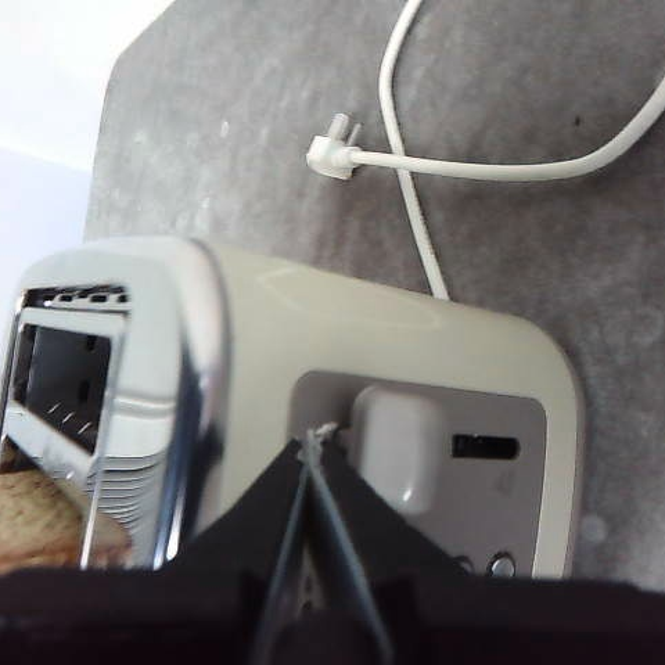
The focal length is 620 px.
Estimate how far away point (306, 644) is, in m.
0.073
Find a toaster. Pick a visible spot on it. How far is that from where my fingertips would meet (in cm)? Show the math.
Where the fingertips would meet: at (319, 450), depth ~ 13.4 cm
Toaster: at (168, 360), depth ~ 15.9 cm
Ahead = object depth - fingertip depth = 15.9 - 13.4 = 2.5 cm
Right of the fingertips ~ -3.8 cm
Down from the fingertips ~ -1.8 cm
Distance = sqrt(ahead**2 + right**2 + down**2) = sqrt(2.5**2 + (-3.8)**2 + (-1.8)**2) = 4.9 cm
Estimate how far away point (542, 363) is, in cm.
23.2
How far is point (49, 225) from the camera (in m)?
1.556
